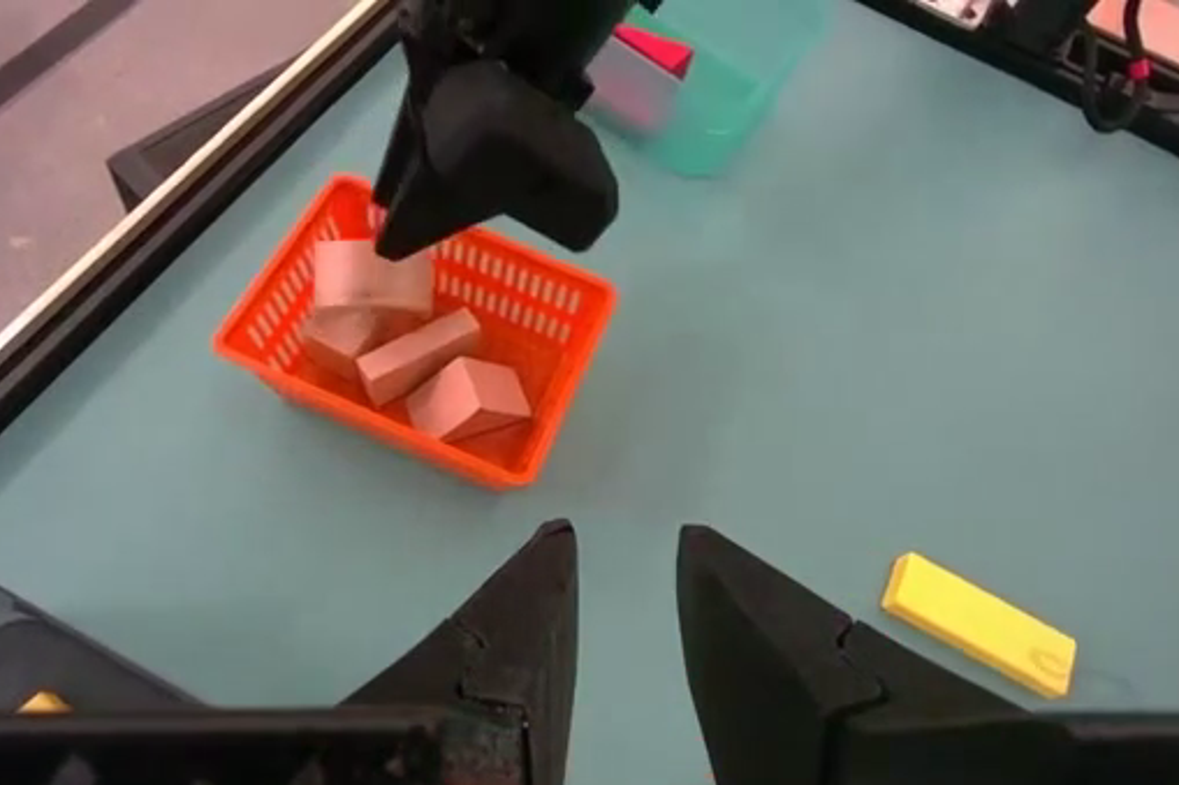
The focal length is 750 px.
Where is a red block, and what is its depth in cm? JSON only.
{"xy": [665, 49], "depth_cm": 46.4}
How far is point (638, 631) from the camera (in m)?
0.35
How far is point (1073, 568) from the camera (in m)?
0.39
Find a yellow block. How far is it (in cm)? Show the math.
Location: (934, 598)
Edges: (892, 577), (1072, 674)
Apparent size = √((1072 - 892)² + (674 - 577)²) = 204 px
Physical size ≈ 9.4 cm
Distance = focal length · physical size / apparent size = 750 · 9.4 / 204 = 34.6 cm
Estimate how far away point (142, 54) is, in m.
1.49
